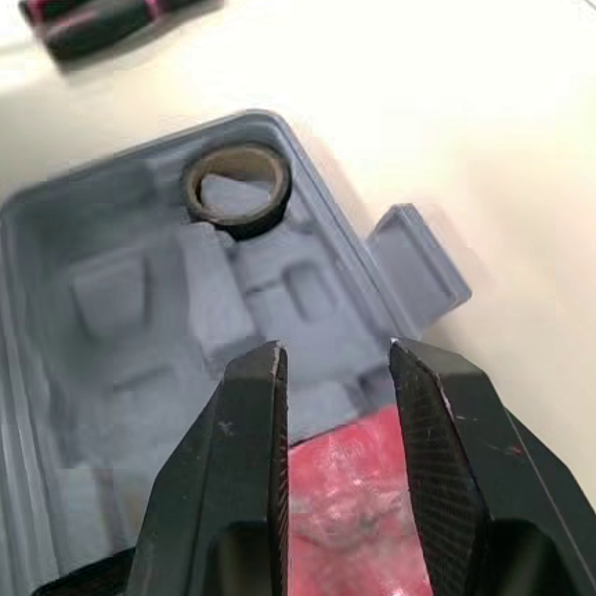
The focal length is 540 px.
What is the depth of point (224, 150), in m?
0.22
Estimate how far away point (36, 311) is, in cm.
19.1
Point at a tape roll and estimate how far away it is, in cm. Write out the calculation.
Pixel: (257, 162)
Edge pixels: (185, 192), (289, 192)
Size in pixels = 289 − 185 = 104 px
True size ≈ 4.0 cm
Distance from the camera = focal length × true size / size in pixels = 540 × 4.0 / 104 = 20.8 cm
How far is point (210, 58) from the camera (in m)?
0.26
